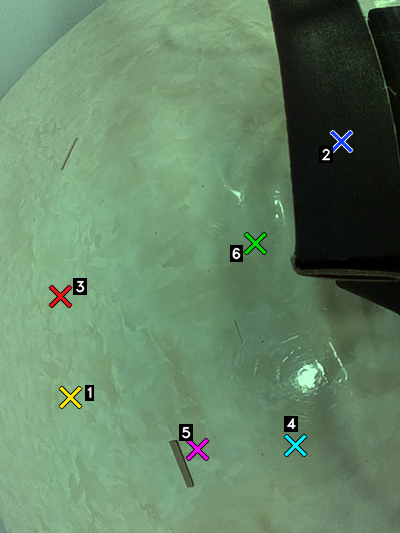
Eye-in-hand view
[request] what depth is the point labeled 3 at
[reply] 207mm.
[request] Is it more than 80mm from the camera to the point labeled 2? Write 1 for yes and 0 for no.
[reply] 0
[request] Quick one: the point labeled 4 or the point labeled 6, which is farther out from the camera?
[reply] The point labeled 6.
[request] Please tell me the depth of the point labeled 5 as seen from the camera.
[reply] 138mm.
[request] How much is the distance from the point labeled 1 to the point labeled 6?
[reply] 164mm.
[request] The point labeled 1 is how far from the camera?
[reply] 183mm.
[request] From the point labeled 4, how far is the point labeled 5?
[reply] 53mm.
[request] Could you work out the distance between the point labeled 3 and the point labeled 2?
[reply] 210mm.
